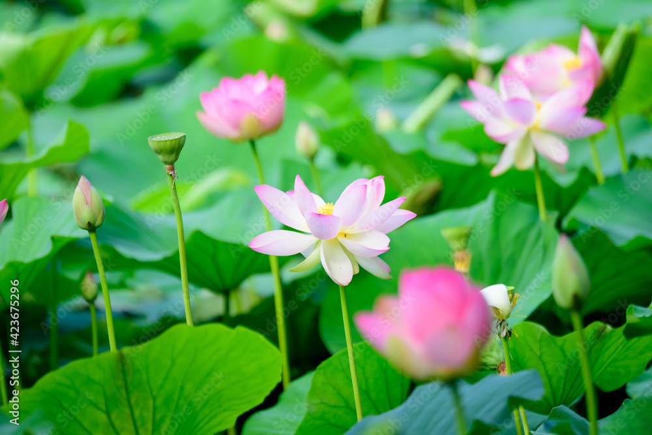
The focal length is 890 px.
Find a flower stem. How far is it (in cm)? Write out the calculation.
Position in the image: (276, 283)
Edges: (251, 140), (288, 383)
Size in the image = √((288 - 251)² + (383 - 140)²) = 246 px
Physical size ≈ 39.8 cm
Distance = focal length × physical size / size in the image = 890 × 39.8 / 246 = 144.0 cm
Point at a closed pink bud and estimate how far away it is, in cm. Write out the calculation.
Position in the image: (429, 325)
Edges: (358, 326), (489, 323)
Size in the image = √((489 - 358)² + (326 - 323)²) = 131 px
Physical size ≈ 12.3 cm
Distance = focal length × physical size / size in the image = 890 × 12.3 / 131 = 83.6 cm
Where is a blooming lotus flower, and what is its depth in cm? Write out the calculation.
Position in the image: (332, 227)
Edges: (255, 237), (414, 216)
Size in the image = √((414 - 255)² + (237 - 216)²) = 160 px
Physical size ≈ 19.5 cm
Distance = focal length × physical size / size in the image = 890 × 19.5 / 160 = 108.5 cm
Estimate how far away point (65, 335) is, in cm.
168.0
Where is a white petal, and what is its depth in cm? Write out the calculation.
Position in the image: (281, 242)
Edges: (249, 244), (316, 240)
Size in the image = √((316 - 249)² + (244 - 240)²) = 67 px
Physical size ≈ 8.2 cm
Distance = focal length × physical size / size in the image = 890 × 8.2 / 67 = 108.9 cm
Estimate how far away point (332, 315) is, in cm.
151.2
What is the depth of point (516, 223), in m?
1.482
